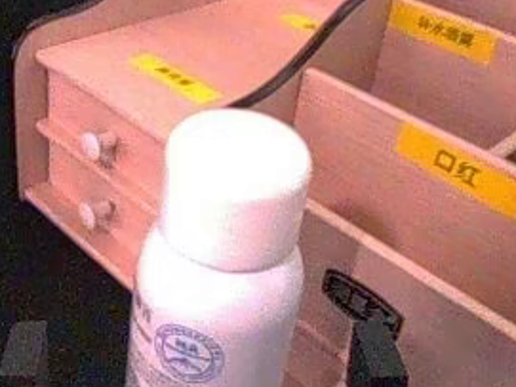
Width of the round logo please. Reply in plain English.
Edge to edge, the round logo spans 1.8 cm.
Find the distance between the round logo and the camera. Reply in plain English.
The depth of the round logo is 18.3 cm.
